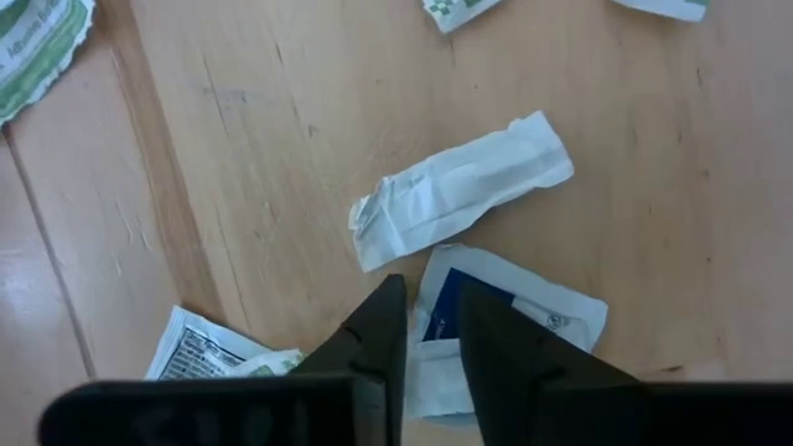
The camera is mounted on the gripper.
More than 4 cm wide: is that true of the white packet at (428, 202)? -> nope
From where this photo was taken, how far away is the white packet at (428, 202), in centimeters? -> The camera is 10.4 cm from the white packet at (428, 202).
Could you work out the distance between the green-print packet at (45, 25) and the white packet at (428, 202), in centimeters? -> approx 10.8 cm
